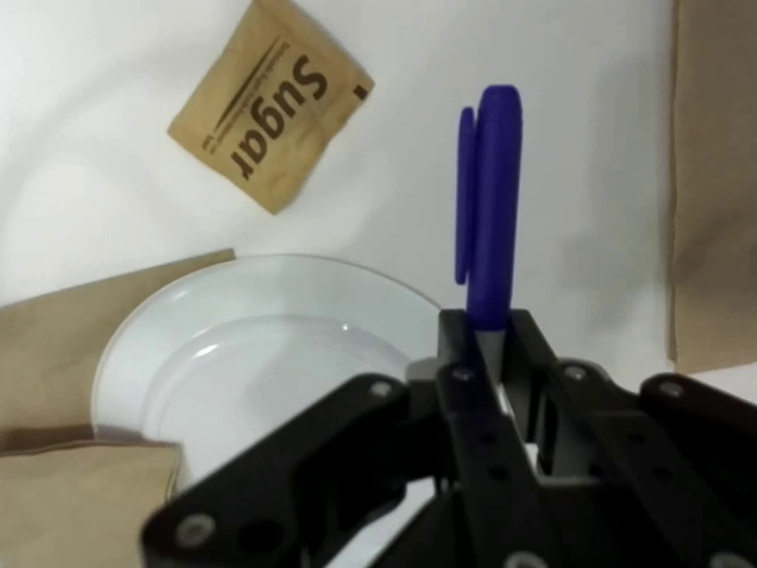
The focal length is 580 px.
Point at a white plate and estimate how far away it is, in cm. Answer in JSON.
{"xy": [256, 334], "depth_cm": 23.8}
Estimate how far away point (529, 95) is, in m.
0.197
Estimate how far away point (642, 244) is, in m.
0.217
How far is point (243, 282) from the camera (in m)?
0.230
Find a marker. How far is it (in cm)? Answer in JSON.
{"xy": [487, 131], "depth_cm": 14.2}
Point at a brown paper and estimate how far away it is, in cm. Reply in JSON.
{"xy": [284, 87], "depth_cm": 19.9}
